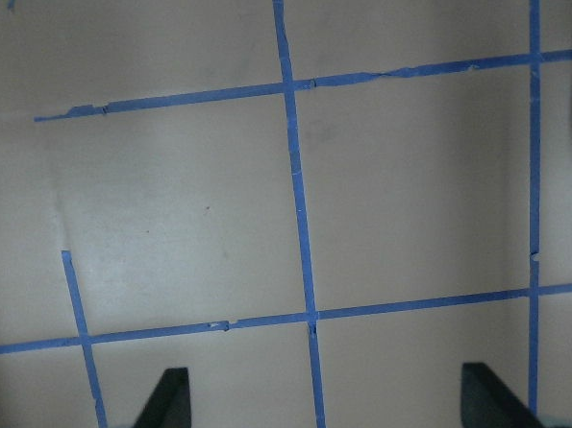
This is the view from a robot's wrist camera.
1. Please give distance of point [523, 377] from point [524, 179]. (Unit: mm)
224 mm
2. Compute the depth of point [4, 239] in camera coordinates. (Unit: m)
0.463 m
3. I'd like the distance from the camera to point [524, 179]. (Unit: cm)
44.8 cm
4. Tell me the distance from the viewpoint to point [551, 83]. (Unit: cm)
42.8 cm
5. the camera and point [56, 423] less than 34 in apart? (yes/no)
yes
